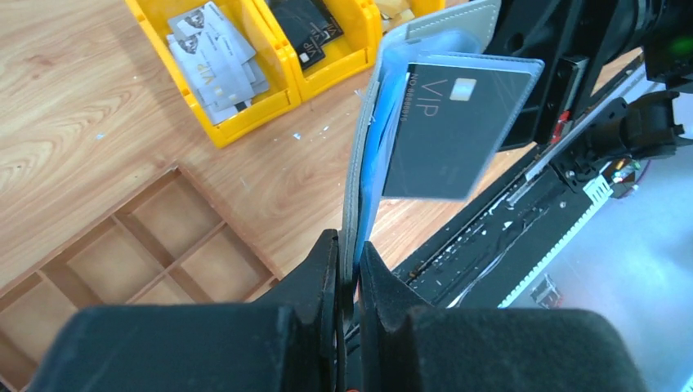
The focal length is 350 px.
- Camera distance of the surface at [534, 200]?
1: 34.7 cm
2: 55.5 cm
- 2
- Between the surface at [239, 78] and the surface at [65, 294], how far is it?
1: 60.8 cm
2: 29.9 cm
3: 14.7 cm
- 2
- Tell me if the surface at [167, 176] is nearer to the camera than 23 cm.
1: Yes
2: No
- 2
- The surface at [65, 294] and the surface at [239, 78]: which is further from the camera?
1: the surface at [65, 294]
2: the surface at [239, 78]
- 2
